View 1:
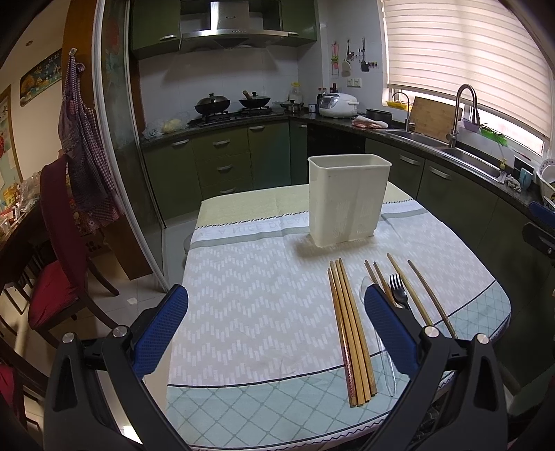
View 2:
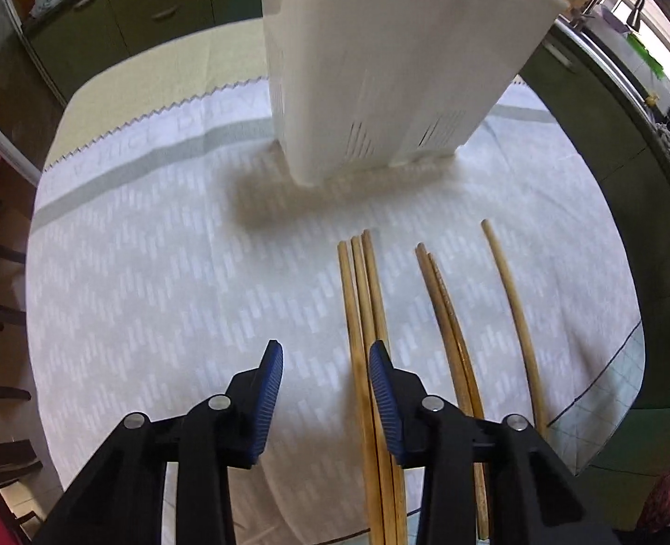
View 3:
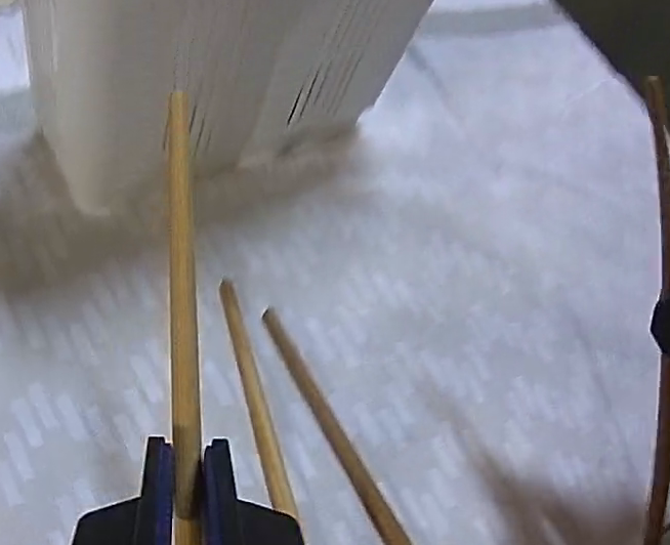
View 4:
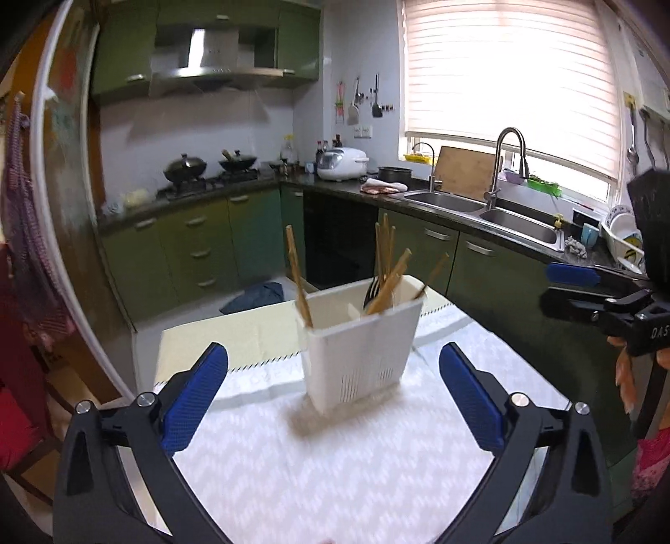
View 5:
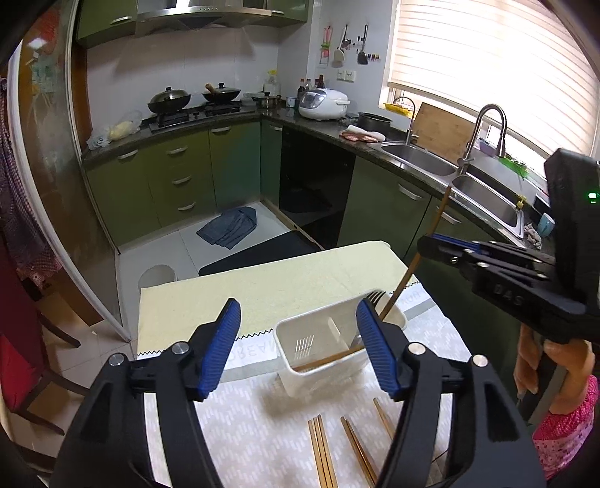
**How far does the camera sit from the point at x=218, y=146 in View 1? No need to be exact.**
1614 millimeters

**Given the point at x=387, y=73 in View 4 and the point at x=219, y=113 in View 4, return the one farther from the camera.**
the point at x=219, y=113 in View 4

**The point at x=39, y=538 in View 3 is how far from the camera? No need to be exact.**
163 millimeters

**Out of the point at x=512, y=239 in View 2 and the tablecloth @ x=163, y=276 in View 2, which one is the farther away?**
the point at x=512, y=239 in View 2

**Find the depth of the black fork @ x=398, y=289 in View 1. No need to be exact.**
294 millimeters

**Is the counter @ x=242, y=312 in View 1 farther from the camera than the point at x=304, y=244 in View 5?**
nope

